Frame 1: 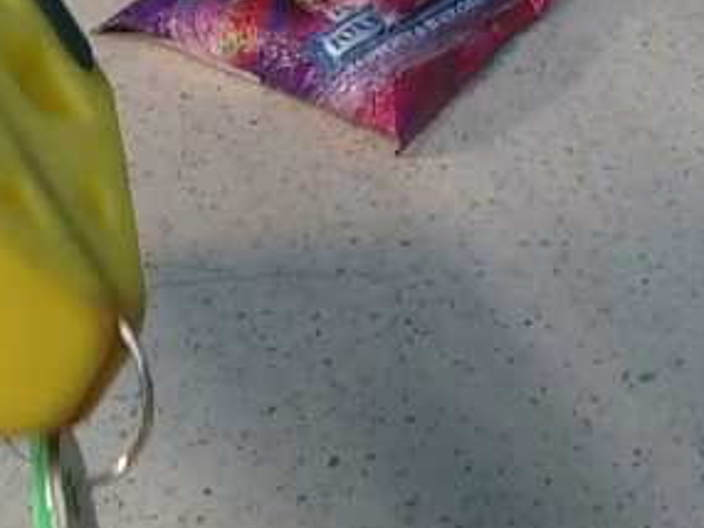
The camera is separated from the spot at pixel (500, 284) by 34.9 centimeters.
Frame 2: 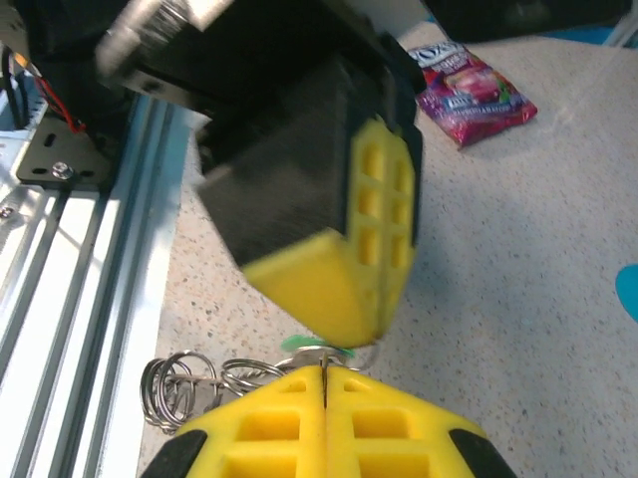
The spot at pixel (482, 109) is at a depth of 41.7 centimeters.
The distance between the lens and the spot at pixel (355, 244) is 9.9 centimeters.
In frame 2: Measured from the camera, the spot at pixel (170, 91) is 11.2 centimeters away.
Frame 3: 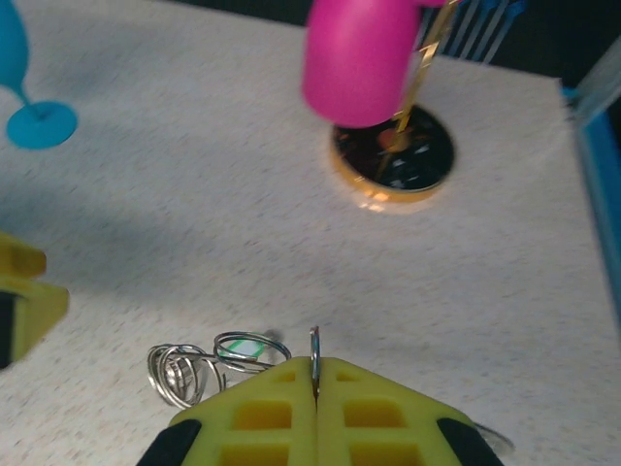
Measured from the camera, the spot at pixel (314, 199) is 42.7 centimeters away.
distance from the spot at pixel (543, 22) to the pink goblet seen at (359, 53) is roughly 43.3 centimeters
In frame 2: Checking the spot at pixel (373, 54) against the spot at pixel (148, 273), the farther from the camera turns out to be the spot at pixel (148, 273).
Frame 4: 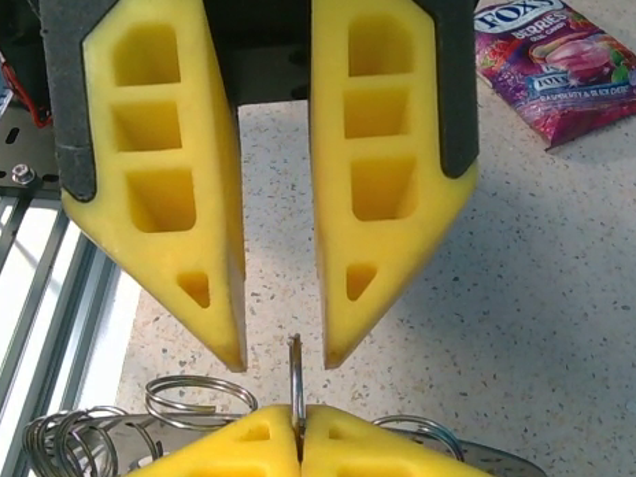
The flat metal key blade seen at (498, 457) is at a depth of 26.9 centimeters.
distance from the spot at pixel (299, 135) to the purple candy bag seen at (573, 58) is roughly 22.5 centimeters
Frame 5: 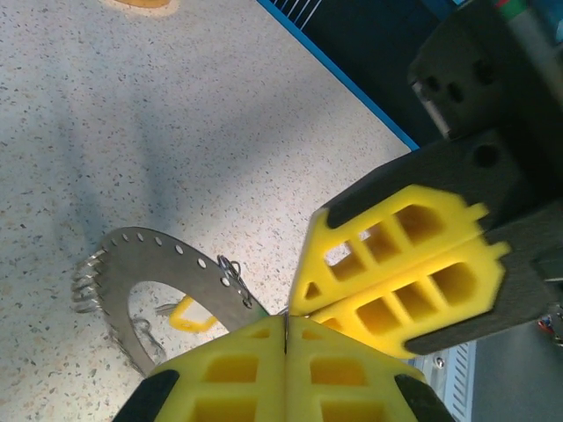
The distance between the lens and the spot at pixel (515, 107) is 8.1 centimeters.
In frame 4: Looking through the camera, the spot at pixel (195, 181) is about 8.6 centimeters away.
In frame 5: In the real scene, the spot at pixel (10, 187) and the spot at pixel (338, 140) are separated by 39.8 centimeters, point to point.
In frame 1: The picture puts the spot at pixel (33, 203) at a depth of 7.7 centimeters.
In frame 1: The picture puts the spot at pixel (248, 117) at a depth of 41.2 centimeters.
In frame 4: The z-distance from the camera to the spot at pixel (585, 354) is 31.7 centimeters.
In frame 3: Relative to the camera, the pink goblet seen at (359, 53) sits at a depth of 24.7 centimeters.
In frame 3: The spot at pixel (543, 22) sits 51.8 centimeters from the camera.
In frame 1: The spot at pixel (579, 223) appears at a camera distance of 37.0 centimeters.
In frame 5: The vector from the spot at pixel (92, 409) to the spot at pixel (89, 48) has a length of 32.1 centimeters.
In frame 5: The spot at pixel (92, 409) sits 19.2 centimeters from the camera.
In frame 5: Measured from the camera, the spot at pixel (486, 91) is 8.4 centimeters away.
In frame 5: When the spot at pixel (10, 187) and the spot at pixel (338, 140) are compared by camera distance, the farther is the spot at pixel (338, 140).
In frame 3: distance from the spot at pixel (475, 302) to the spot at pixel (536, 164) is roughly 22.7 centimeters
